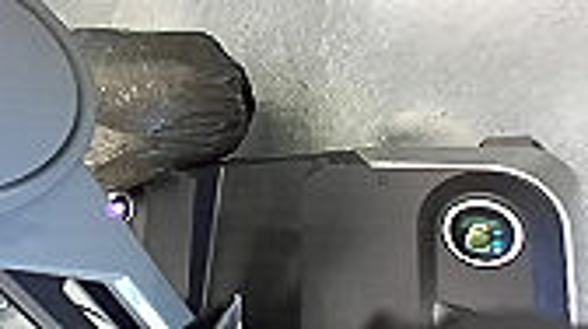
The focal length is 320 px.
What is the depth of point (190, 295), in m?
0.46
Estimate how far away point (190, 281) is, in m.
0.46
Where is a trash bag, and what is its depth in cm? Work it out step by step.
Location: (176, 103)
Edge pixels: (161, 33), (172, 169)
Size in the image = sqrt((172 - 161)**2 + (169 - 33)**2) = 136 px
True size ~ 19.3 cm
Distance = focal length * true size / size in the image = 320 * 19.3 / 136 = 45.4 cm
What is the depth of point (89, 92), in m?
0.21
